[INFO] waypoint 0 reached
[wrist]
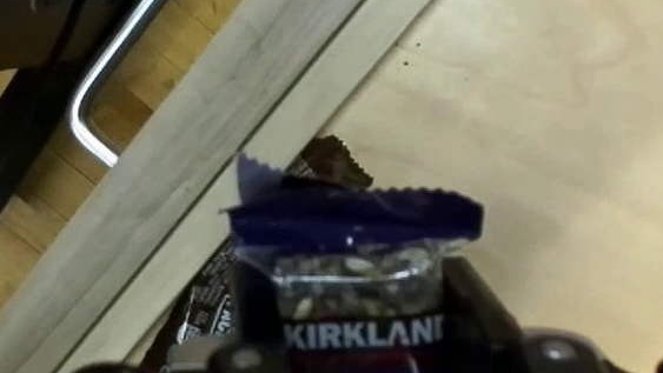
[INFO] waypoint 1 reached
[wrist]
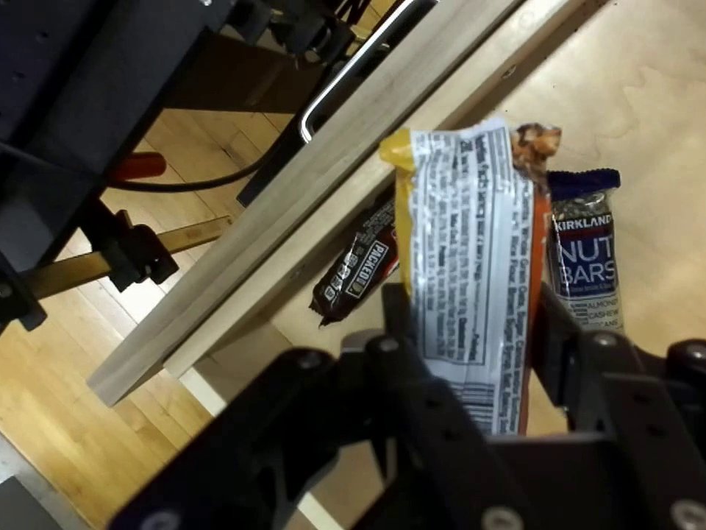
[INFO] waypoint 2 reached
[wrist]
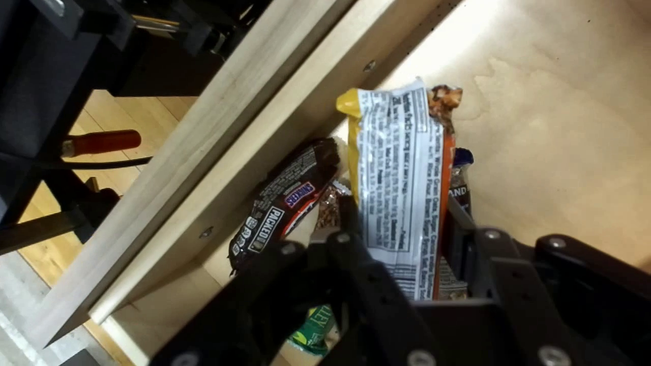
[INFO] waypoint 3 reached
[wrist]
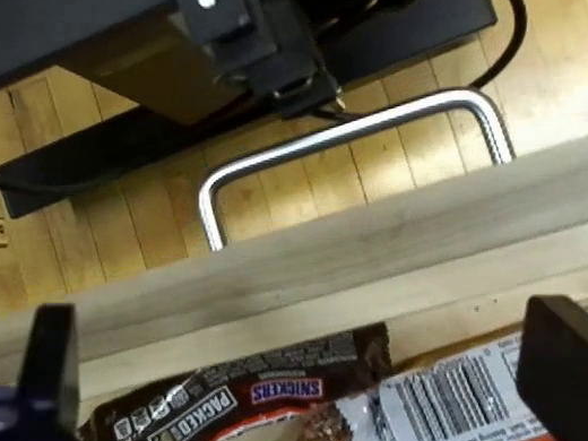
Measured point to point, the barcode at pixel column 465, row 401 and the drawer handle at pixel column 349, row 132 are 10.3 cm apart.
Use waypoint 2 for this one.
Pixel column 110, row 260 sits 20.8 cm from the camera.
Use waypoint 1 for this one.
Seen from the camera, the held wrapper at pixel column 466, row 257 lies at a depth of 14.4 cm.
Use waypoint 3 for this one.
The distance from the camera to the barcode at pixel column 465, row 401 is 30.5 cm.
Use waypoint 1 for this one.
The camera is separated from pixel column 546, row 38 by 29.1 cm.
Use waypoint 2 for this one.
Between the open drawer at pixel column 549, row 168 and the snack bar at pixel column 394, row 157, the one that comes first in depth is the snack bar.
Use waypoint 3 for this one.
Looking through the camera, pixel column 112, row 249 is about 106.4 cm away.
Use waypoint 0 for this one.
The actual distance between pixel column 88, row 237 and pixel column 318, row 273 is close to 7.2 cm.
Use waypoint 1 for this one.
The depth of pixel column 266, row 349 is 35.9 cm.
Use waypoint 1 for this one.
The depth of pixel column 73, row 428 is 142.6 cm.
